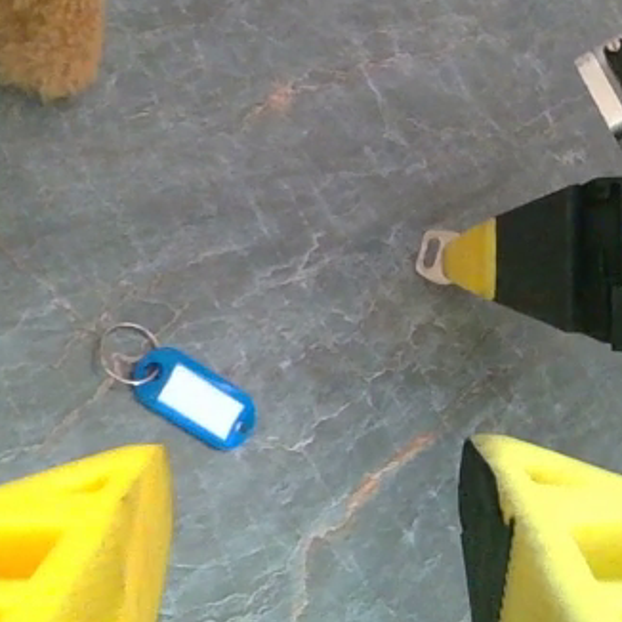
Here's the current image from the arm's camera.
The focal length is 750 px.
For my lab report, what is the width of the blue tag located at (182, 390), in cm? Roughly 2.2 centimeters.
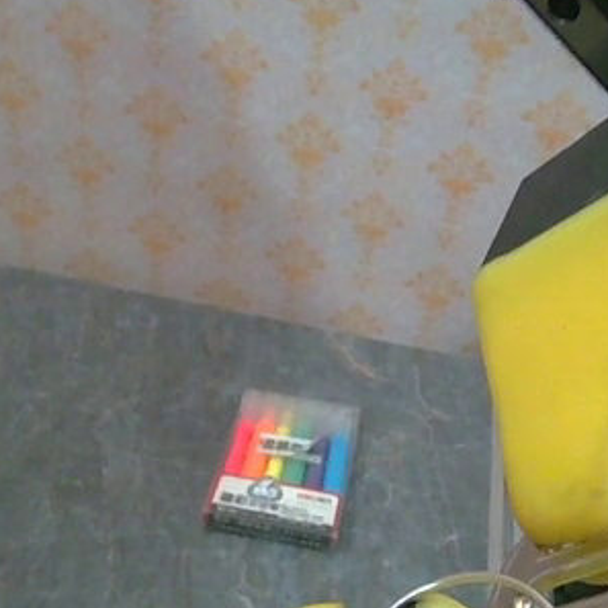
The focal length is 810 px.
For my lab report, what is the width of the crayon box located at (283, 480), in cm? Roughly 9.2 centimeters.
